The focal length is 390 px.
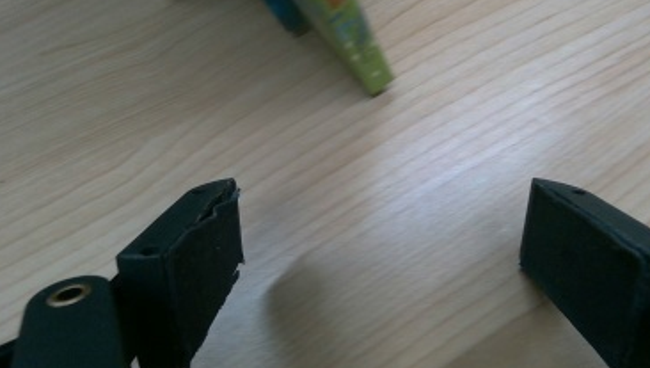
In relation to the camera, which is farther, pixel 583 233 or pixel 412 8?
pixel 412 8

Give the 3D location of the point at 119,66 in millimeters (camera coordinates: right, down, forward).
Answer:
(-95, -54, 182)

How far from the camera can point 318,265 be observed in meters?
0.113

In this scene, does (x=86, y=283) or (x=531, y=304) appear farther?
(x=531, y=304)

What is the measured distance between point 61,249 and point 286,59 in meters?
0.108

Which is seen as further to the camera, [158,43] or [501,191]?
[158,43]

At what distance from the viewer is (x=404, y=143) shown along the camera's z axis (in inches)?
4.98

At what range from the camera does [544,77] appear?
4.97 inches

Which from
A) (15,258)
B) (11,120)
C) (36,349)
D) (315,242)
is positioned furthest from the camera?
(11,120)

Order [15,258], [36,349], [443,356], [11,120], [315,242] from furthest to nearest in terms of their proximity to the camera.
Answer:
1. [11,120]
2. [15,258]
3. [315,242]
4. [443,356]
5. [36,349]

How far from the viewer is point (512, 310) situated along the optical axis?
9.6 centimetres

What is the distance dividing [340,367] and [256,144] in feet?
0.260

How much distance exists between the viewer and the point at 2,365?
0.060m

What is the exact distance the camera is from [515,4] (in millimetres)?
146

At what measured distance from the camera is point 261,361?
4.11 inches

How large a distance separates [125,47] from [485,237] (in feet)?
0.601

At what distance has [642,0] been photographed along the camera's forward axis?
0.133m

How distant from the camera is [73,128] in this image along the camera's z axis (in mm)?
168

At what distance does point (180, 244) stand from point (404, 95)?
9.8 centimetres

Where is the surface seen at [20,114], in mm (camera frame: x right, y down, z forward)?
(-138, -32, 181)

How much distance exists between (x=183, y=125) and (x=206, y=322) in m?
0.099

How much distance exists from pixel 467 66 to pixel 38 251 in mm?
166

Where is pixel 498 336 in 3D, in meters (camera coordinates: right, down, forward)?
(0.043, 0.038, 0.093)
